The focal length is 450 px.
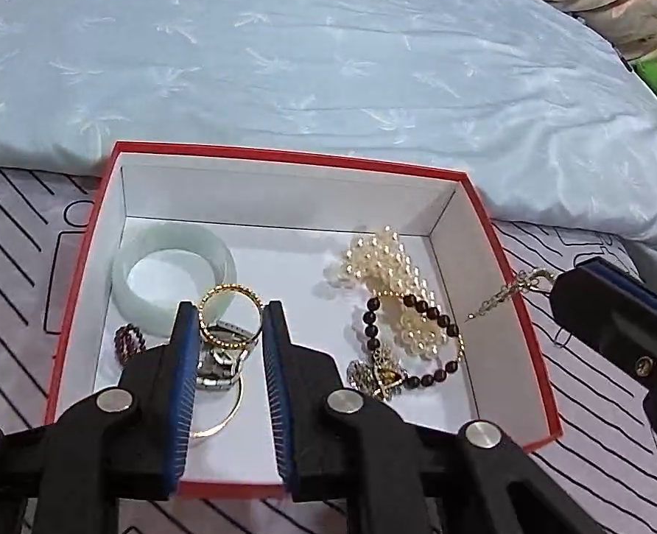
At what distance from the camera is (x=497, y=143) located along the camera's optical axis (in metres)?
0.392

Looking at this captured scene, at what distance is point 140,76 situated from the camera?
1.022 ft

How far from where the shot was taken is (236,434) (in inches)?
8.71

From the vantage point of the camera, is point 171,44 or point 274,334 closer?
point 274,334

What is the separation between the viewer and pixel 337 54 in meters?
0.411

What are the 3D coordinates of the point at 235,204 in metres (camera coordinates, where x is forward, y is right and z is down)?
(0.285, -0.060, -0.040)

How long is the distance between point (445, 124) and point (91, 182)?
0.973 ft

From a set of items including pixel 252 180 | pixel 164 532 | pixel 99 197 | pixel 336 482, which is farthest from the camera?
pixel 252 180

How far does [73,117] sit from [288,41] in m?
0.230

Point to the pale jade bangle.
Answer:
[174,271]

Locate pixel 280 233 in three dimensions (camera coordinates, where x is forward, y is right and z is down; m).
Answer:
(0.306, -0.032, -0.023)

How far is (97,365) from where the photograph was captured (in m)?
0.216

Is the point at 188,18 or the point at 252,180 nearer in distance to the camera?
the point at 252,180

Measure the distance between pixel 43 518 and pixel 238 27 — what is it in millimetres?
445

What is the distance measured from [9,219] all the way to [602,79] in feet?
2.953

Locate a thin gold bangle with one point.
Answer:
(229, 319)

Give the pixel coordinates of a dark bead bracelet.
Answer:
(420, 345)

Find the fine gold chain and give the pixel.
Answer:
(501, 300)

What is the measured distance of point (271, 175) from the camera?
0.271 m

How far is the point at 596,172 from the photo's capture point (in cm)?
43.3

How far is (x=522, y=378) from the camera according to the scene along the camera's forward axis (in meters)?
0.229

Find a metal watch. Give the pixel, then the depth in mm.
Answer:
(222, 363), 230 mm
